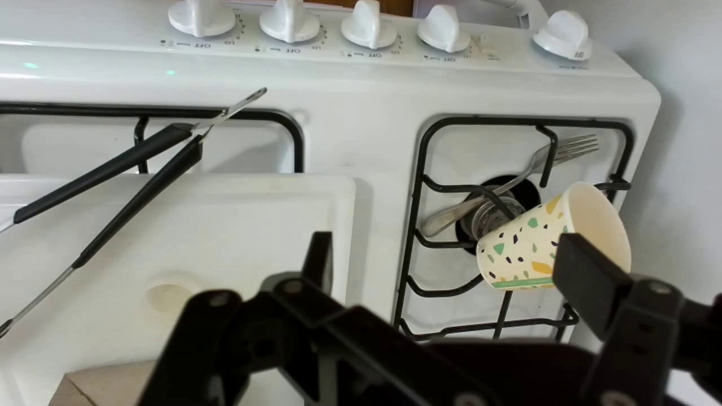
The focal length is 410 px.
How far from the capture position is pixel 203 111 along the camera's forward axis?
311mm

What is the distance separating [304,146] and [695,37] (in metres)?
0.365

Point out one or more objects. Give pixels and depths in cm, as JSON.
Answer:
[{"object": "white tray", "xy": [254, 237], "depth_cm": 32.3}, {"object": "knobs", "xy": [368, 27], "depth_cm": 34.4}, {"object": "paper cup", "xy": [530, 242], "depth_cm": 35.6}]

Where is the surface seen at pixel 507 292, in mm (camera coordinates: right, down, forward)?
(152, 94, 441)

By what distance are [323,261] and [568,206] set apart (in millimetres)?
266

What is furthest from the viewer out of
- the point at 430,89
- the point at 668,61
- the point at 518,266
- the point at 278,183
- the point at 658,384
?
the point at 668,61

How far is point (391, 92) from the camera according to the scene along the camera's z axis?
34.0 cm

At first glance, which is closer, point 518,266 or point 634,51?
point 518,266

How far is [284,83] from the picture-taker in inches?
12.47

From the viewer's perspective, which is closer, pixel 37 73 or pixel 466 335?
pixel 37 73

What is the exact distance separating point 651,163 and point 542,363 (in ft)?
1.432

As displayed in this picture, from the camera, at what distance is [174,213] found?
29.9cm

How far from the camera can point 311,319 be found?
98 millimetres

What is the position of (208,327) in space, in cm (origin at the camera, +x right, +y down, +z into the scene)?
(-3.6, 2.9, 9.7)

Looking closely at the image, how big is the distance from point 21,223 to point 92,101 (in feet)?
0.310

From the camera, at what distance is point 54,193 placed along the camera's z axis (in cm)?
25.6

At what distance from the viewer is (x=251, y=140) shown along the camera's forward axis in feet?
1.099

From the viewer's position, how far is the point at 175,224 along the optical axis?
302 millimetres
